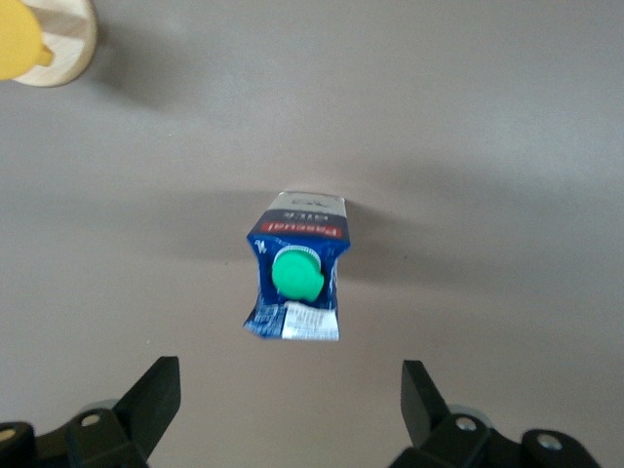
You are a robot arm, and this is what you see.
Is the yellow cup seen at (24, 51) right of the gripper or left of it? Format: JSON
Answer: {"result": "left"}
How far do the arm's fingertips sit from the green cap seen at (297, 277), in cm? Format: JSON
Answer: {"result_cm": 8.6}
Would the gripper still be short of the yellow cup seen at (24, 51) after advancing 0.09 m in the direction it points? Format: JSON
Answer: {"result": true}
